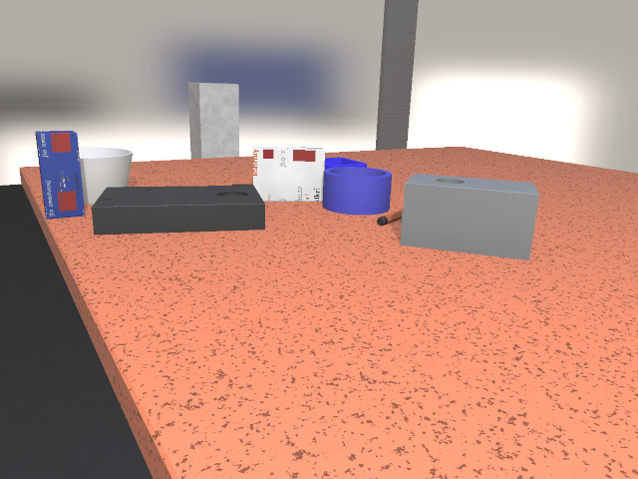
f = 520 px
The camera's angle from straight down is 73°.
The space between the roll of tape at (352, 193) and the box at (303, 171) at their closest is 0.6 cm.
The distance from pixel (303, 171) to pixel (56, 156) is 30.6 cm.
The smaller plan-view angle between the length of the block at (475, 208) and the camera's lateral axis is 18°.
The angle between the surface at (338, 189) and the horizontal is 90°.
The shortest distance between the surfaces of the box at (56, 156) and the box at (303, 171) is 21.6 cm.
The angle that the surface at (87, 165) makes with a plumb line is 11°.
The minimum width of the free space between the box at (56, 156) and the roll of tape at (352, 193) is 29.6 cm.
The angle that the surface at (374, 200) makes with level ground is 90°.
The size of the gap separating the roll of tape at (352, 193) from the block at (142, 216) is 9.2 cm.
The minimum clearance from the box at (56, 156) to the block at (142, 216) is 2.3 cm.
